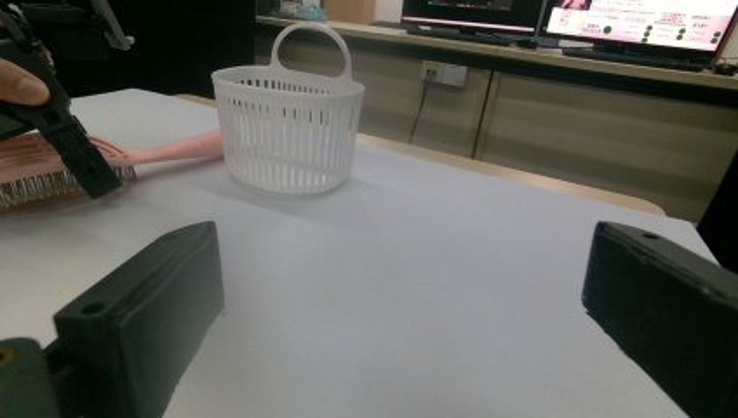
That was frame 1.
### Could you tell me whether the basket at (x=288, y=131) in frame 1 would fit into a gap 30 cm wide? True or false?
true

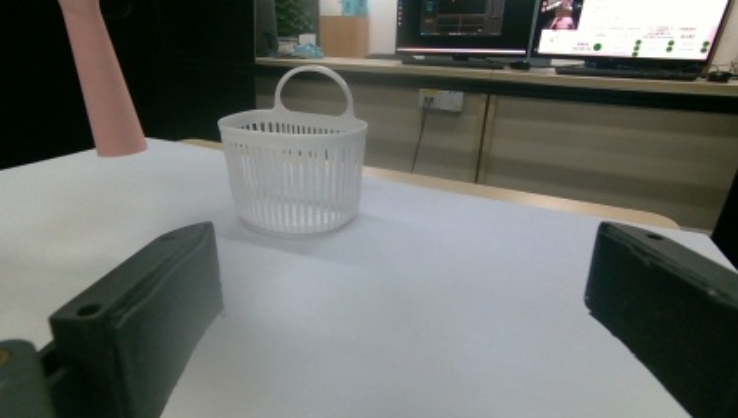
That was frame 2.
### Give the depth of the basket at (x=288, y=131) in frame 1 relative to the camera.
30.9 cm

